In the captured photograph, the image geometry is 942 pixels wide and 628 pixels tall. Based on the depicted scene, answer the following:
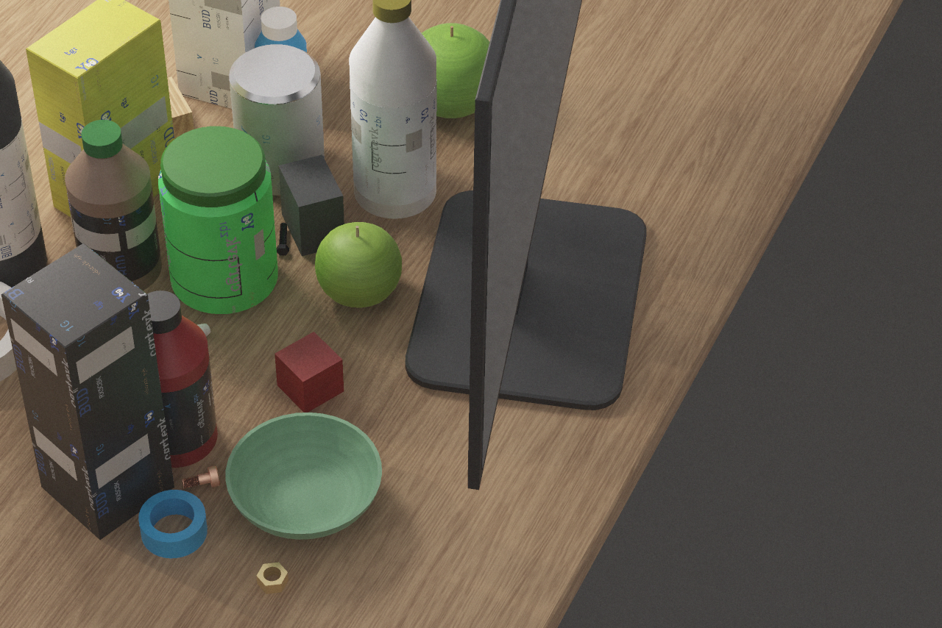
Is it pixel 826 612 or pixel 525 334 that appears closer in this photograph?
pixel 525 334

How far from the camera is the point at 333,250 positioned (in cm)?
168.2

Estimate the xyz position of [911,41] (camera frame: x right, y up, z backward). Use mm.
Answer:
(696, 431, -3400)

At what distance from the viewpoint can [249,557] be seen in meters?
1.548

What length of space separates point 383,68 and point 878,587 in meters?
1.259

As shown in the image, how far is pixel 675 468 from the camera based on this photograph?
2796mm

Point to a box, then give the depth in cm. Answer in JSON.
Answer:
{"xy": [90, 388], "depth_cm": 145.1}

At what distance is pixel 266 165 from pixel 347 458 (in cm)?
24.1

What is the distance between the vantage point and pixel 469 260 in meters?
1.744

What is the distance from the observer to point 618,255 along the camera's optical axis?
175.0cm

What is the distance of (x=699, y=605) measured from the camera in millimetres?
2647

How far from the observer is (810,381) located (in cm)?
290.4

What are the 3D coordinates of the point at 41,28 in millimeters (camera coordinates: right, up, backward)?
(-390, 260, -1955)

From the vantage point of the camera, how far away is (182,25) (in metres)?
1.832

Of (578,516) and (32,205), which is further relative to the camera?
(32,205)

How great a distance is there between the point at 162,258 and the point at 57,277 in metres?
0.307

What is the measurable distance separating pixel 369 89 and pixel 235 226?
0.158m
